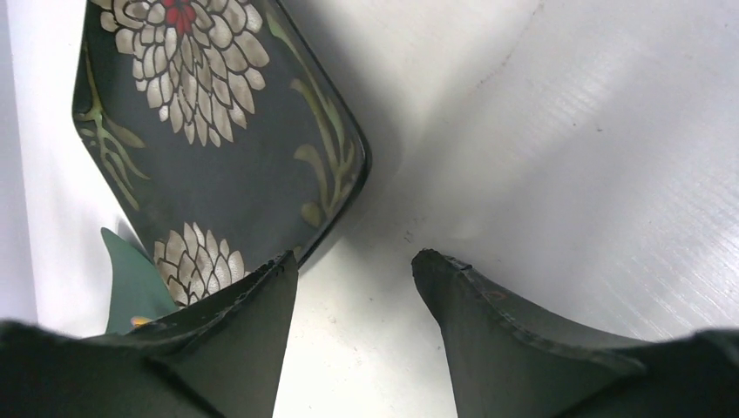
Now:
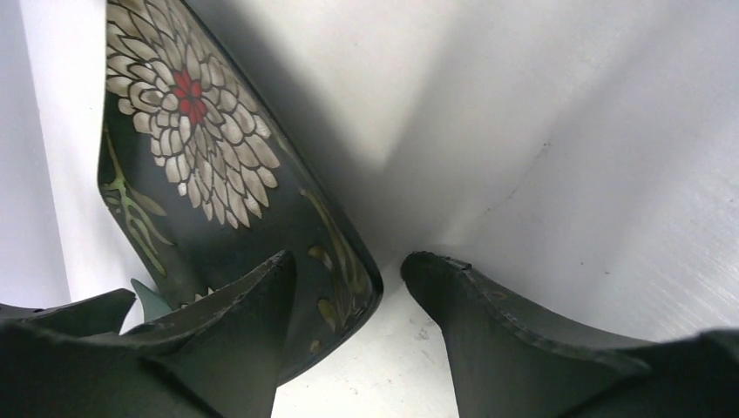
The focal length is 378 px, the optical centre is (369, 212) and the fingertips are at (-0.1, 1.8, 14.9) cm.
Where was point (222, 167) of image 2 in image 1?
[208, 79]
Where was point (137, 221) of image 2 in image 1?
[112, 155]
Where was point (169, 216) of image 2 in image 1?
[147, 147]
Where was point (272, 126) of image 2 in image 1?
[268, 11]
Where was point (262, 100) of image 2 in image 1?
out of view
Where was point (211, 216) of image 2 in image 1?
[192, 138]
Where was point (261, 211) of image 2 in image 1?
[246, 120]
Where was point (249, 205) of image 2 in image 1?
[234, 117]
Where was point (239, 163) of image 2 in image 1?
[226, 69]
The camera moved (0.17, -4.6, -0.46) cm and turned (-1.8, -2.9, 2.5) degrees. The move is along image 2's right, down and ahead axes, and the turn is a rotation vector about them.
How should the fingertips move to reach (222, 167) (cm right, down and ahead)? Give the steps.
Same point in image 1: (208, 79)
Lens distortion: small
Corrected for the turn = (208, 79) rotated by (1.8, 2.9, -2.5) degrees = (223, 75)
Shift in y = 75 − 167 = -92 px
Pixels from centre = 75 − 212 = -137 px
Depth = (focal length × move down − pixels from centre × move ahead) / shift = (378 × (-4.6) − (-137) × (-0.46)) / (-92) = (-1738.8 − 63.02) / (-92) = -1801.82 / (-92) = 19.6 cm
Right of the camera = (x − centre x) × depth / focal length = (222 − 369) × 19.6 / 378 = -7.6 cm
Down from the camera = (y − centre y) × depth / focal length = (167 − 212) × 19.6 / 378 = -2.3 cm
From the fingertips = (right, down, depth) − fingertips = (-7.6, -2.3, 19.6) − (-0.1, 1.8, 14.9) = (-7.5, -4.1, 4.7) cm
Would the fingertips close on that exact spot? no
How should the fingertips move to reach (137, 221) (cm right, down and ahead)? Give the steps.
Same point in image 1: (112, 155)
Lens distortion: small
Corrected for the turn = (112, 155) rotated by (1.8, 2.9, -2.5) degrees = (136, 155)
Shift in y = 155 − 221 = -66 px
Pixels from centre = 155 − 212 = -57 px
Depth = (focal length × move down − pixels from centre × move ahead) / shift = (378 × (-4.6) − (-57) × (-0.46)) / (-66) = (-1738.8 − 26.22) / (-66) = -1765.02 / (-66) = 26.7 cm
Right of the camera ≈ -16.6 cm
Down from the camera ≈ 0.7 cm
From the fingertips = (right, down, depth) − fingertips = (-16.6, 0.7, 26.7) − (-0.1, 1.8, 14.9) = (-16.5, -1.1, 11.8) cm
Would the fingertips close on that exact spot? no
